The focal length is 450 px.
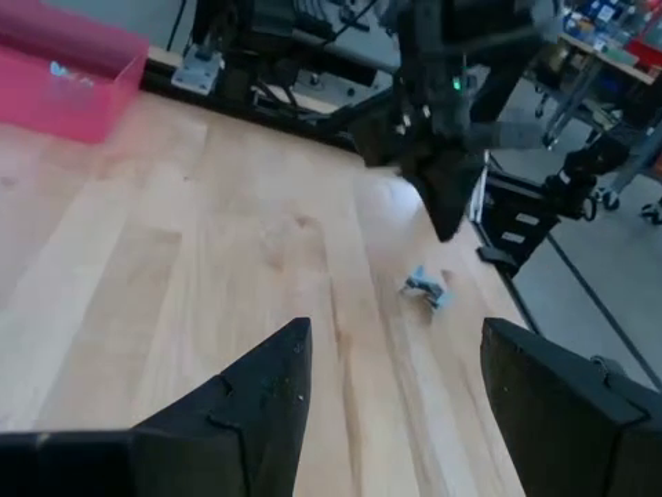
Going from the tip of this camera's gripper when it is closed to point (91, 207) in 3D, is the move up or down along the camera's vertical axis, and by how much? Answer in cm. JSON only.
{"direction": "up", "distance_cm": 5.6}

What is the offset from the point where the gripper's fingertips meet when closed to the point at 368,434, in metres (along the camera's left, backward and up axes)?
(-0.012, -0.205, -0.111)

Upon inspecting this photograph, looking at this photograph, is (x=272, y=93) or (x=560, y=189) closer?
(x=272, y=93)

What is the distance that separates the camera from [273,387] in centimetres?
7.2

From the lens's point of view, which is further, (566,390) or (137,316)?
(137,316)

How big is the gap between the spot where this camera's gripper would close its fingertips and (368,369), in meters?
0.26

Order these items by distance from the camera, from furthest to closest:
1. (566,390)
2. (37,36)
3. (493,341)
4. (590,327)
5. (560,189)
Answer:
1. (590,327)
2. (560,189)
3. (37,36)
4. (493,341)
5. (566,390)

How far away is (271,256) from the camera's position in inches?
16.98

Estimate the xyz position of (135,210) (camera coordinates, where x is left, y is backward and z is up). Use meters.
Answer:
(0.178, -0.416, 0.034)

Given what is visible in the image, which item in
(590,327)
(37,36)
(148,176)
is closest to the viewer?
(148,176)

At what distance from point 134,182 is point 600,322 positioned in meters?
2.47

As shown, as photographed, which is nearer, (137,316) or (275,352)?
(275,352)

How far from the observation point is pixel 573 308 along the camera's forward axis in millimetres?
2281

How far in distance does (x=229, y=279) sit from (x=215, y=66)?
0.45 meters

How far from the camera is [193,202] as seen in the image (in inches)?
17.89

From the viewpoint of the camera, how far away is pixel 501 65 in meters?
0.63

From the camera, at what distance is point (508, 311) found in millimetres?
493

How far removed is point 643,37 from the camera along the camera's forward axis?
3.78 m

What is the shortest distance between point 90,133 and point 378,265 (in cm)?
32.6

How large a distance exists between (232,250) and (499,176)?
545 millimetres

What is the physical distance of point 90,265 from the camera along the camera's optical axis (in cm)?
35.0

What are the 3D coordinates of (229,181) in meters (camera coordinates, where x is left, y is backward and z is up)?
(0.113, -0.507, 0.075)

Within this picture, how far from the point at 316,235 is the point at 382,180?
202mm

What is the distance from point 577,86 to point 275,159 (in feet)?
16.10

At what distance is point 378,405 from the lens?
13.24 inches

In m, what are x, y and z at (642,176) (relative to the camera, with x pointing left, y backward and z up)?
(-2.879, -3.983, 0.669)

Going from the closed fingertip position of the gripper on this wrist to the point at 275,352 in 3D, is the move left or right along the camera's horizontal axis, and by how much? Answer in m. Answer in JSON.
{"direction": "left", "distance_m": 0.026}
